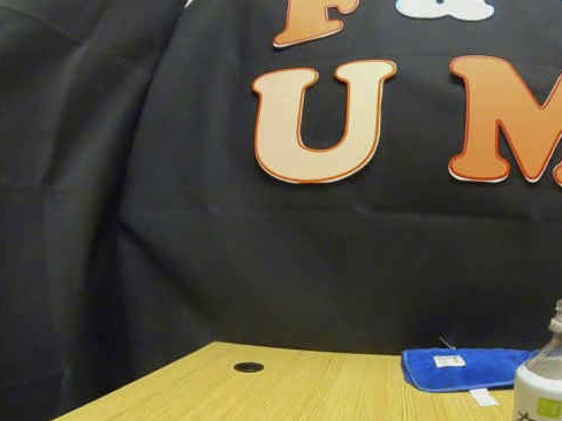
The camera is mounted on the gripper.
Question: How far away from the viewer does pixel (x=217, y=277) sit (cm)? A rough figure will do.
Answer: That's 73 centimetres.

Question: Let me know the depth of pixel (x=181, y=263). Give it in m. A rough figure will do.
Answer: The depth is 0.76 metres.

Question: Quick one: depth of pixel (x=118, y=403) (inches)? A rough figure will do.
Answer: Somewhere near 16 inches.

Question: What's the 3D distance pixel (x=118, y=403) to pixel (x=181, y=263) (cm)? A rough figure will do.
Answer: Best guess: 39 centimetres.

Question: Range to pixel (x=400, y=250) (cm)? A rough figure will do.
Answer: 63 centimetres.

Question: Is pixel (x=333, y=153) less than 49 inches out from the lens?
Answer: yes

